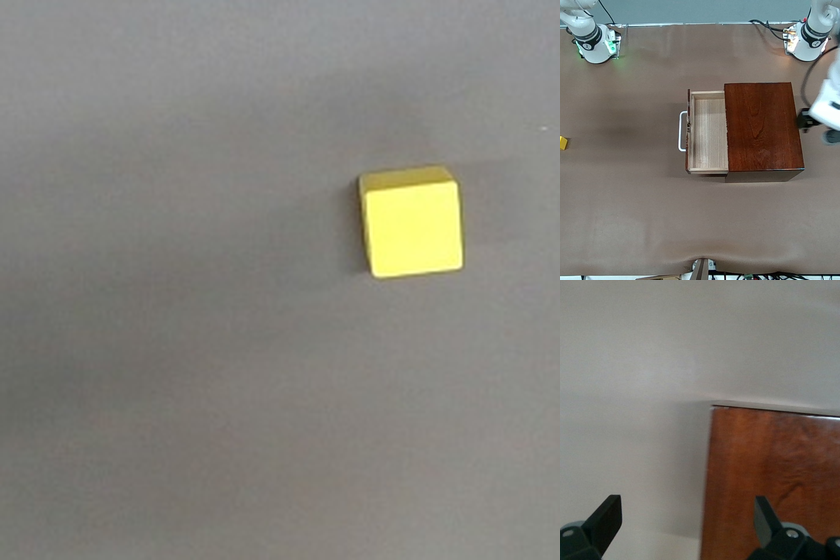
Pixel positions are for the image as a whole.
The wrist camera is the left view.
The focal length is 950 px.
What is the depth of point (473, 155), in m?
0.546
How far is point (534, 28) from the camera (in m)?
0.524
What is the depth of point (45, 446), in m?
0.601
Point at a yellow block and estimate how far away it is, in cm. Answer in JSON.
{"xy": [409, 226], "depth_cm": 51.0}
